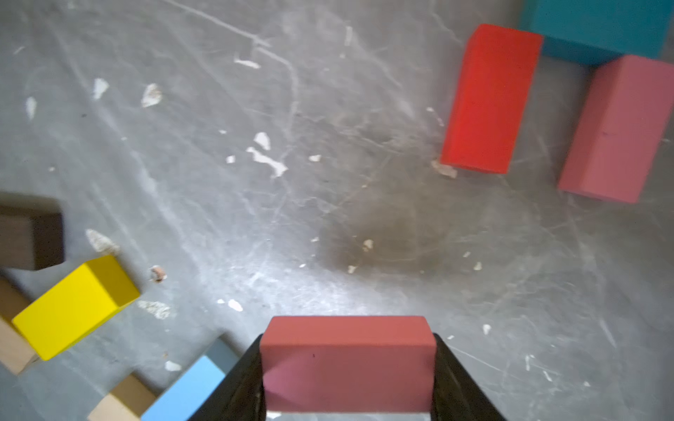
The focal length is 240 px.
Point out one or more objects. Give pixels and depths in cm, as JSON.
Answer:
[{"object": "brick-red block", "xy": [348, 364], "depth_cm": 7.3}, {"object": "red block", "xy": [489, 98], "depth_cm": 11.4}]

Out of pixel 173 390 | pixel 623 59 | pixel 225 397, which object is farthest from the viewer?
pixel 173 390

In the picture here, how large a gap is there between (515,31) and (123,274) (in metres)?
0.244

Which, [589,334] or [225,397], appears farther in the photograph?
[589,334]

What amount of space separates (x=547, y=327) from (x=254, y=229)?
0.183m

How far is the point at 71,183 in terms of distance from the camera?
0.460ft

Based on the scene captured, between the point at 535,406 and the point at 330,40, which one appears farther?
the point at 535,406

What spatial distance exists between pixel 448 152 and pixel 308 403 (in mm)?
118

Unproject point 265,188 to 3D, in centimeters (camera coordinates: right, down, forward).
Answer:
(-4.6, -1.3, 13.7)

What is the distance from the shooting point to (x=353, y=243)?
5.50 inches

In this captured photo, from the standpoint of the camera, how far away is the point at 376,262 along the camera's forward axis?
0.462 feet

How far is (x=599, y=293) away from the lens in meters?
0.138

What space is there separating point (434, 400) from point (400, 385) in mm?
19

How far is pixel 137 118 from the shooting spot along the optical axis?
13.5 centimetres

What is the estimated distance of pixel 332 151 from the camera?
0.438 feet

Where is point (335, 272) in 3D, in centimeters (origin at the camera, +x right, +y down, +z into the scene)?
(-0.5, 3.4, 14.2)

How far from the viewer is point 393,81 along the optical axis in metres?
0.128

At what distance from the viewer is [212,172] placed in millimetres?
137
